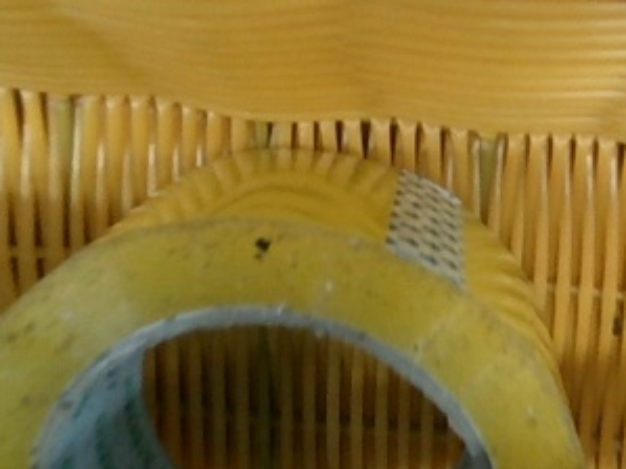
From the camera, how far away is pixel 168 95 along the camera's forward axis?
6.57 inches

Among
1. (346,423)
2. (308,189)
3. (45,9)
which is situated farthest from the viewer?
(346,423)

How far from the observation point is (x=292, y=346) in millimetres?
188

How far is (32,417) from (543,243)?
0.334 feet

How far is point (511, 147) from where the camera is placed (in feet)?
0.539

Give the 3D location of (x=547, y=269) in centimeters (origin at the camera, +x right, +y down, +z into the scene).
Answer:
(5.1, 0.8, 17.1)

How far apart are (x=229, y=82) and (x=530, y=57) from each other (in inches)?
2.19

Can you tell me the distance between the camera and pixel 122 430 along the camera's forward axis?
18.7cm

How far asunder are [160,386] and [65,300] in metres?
0.065

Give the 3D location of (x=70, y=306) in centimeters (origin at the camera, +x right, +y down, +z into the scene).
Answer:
(-3.8, 1.1, 13.7)

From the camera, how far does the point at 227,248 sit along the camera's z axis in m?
0.129

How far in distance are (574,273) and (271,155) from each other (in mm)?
70

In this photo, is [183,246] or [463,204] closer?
[183,246]

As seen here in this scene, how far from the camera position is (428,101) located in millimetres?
149

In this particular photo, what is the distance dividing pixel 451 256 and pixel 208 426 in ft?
0.284

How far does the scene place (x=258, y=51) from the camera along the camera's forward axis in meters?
0.130

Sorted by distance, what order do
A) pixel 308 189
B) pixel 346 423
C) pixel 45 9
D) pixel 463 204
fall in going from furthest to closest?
1. pixel 346 423
2. pixel 463 204
3. pixel 308 189
4. pixel 45 9

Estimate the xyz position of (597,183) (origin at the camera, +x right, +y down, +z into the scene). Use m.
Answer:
(0.060, -0.011, 0.165)

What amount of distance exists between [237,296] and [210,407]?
73 mm

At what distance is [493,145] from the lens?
0.165 m

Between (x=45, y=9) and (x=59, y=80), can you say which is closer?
(x=45, y=9)

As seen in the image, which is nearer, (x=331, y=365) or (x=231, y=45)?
(x=231, y=45)

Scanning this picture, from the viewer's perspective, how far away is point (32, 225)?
0.613 ft
